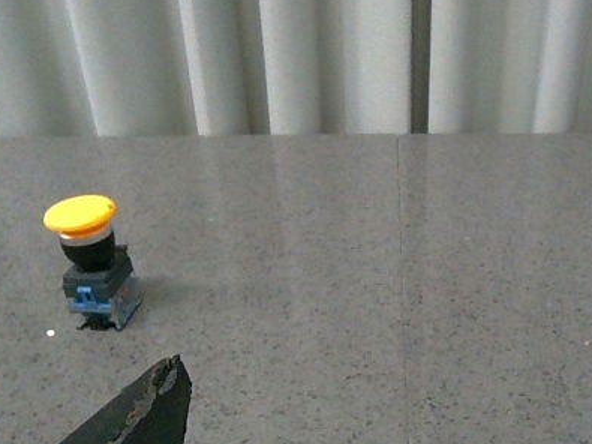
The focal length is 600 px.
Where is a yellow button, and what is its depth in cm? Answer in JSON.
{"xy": [78, 215], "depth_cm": 33.2}
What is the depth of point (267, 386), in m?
0.323
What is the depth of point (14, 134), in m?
0.688
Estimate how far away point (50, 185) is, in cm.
54.9
